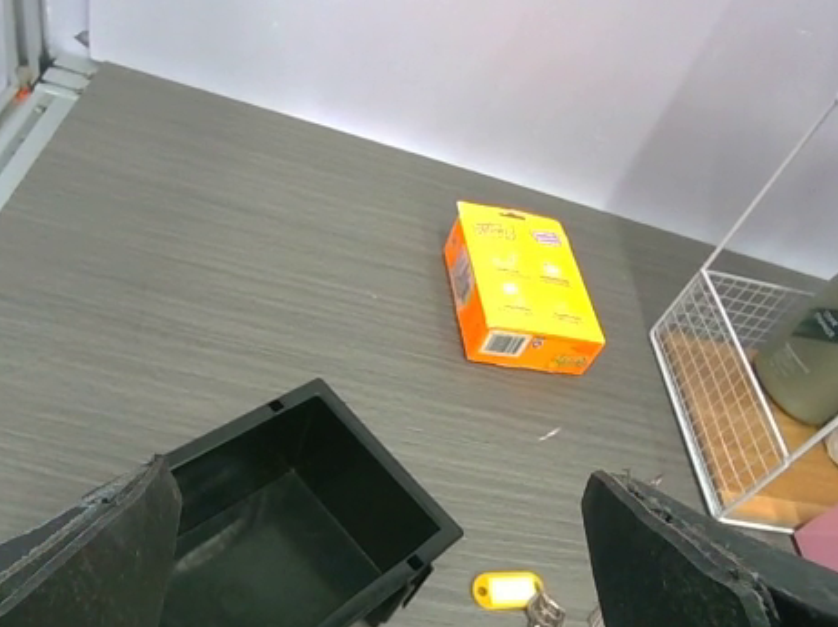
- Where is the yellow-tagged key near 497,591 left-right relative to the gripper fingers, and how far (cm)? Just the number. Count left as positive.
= -6.1
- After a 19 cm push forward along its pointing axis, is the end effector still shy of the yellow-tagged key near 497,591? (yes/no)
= no
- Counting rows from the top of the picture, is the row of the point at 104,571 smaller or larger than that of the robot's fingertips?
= larger
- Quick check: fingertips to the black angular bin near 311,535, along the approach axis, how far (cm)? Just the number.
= 13.0
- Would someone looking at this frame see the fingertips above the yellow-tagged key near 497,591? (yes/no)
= yes
